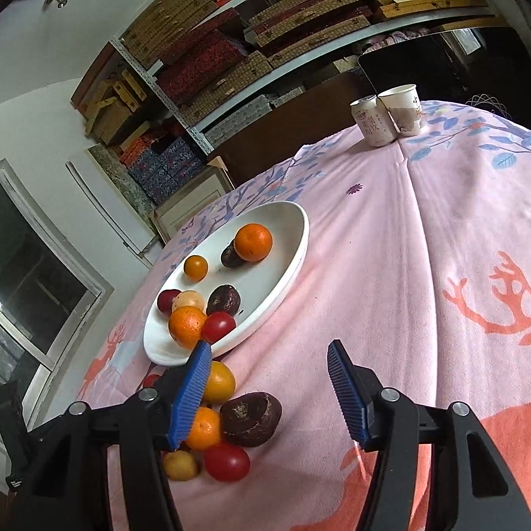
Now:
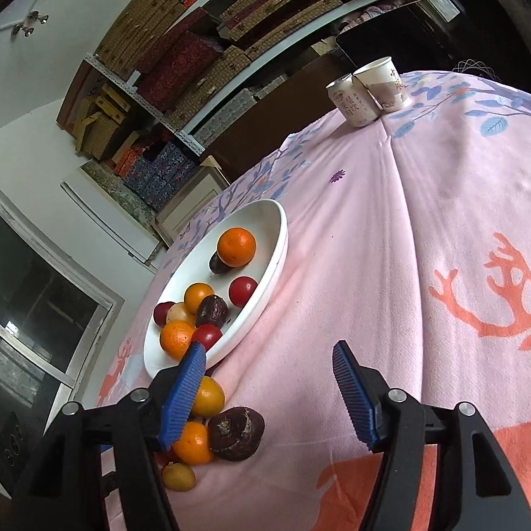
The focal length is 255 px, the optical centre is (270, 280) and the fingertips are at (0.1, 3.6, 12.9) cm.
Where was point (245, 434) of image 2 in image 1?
[265, 416]
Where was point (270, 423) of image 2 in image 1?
[287, 409]
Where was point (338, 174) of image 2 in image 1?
[355, 187]
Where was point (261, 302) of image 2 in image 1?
[281, 295]
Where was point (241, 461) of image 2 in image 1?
[256, 446]
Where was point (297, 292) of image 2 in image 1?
[314, 289]
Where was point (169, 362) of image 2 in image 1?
[175, 350]
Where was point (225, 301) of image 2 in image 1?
[238, 292]
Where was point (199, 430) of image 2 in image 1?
[211, 416]
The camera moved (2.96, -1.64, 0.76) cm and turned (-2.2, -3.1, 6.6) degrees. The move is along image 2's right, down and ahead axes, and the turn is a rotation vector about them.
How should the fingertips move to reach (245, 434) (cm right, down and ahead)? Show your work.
In image 1: (265, 416)
Lens distortion: too large to triangulate
Depth by eye ~ 13.9 cm
Right of the camera ~ -1.6 cm
Down from the camera ~ 9.7 cm
From the fingertips = (right, down, depth) - fingertips = (-1.6, 9.7, 13.9) - (0.1, 3.6, 12.9) = (-1.7, 6.1, 1.0) cm
Between the fingers? no
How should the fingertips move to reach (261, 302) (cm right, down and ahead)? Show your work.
In image 1: (281, 295)
Lens distortion: small
With the camera's turn undone = (281, 295) rotated by (2.2, 3.1, -6.6) degrees = (296, 283)
Shift in x = 296 - 261 = 35 px
Pixels from centre = 296 - 270 = 26 px
Depth = (focal length * move right - pixels from centre * move ahead) / shift = (255 * 2.96 - 26 * 0.76) / 35 = (754.8 - 19.76) / 35 = 735.04 / 35 = 21.0 cm
Right of the camera = (x - centre x) * depth / focal length = (261 - 270) * 21.0 / 255 = -0.7 cm
Down from the camera = (y - centre y) * depth / focal length = (302 - 280) * 21.0 / 255 = 1.8 cm
From the fingertips = (right, down, depth) - fingertips = (-0.7, 1.8, 21.0) - (0.1, 3.6, 12.9) = (-0.8, -1.8, 8.1) cm
Between the fingers? no
